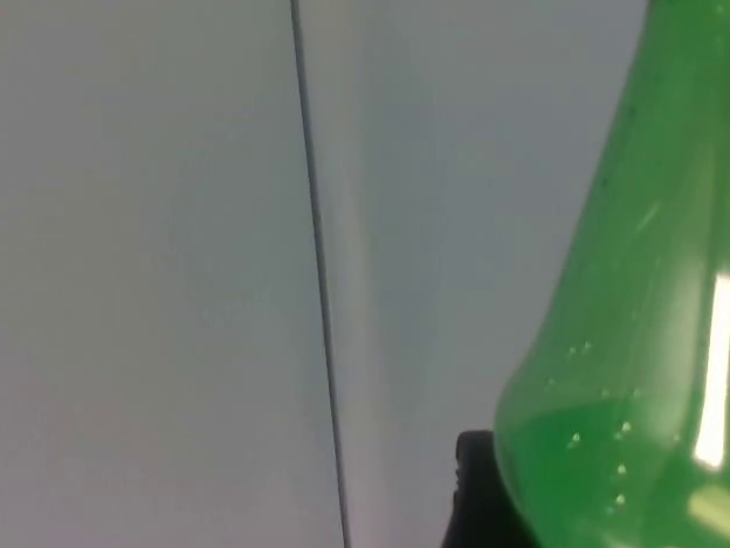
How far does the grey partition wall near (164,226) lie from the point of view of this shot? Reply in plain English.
The depth of the grey partition wall near (164,226) is 24.7cm.
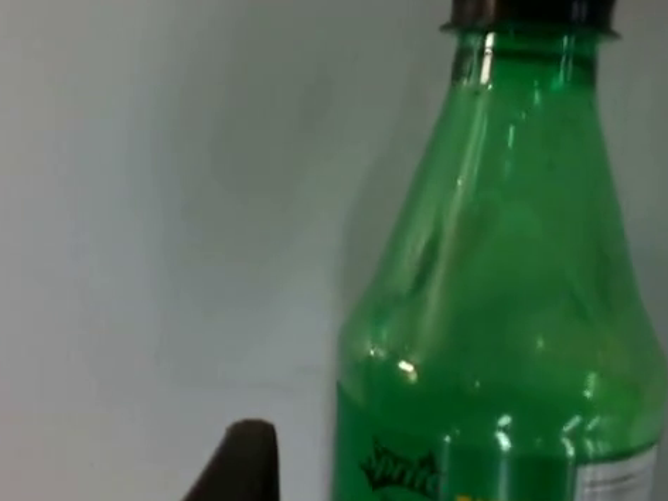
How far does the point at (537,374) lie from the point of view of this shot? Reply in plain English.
The depth of the point at (537,374) is 15.0cm.
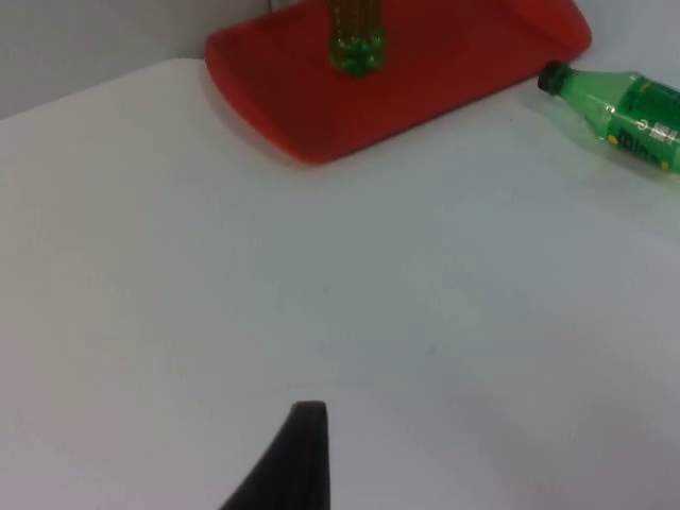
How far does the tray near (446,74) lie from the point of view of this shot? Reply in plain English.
The depth of the tray near (446,74) is 67.9cm.
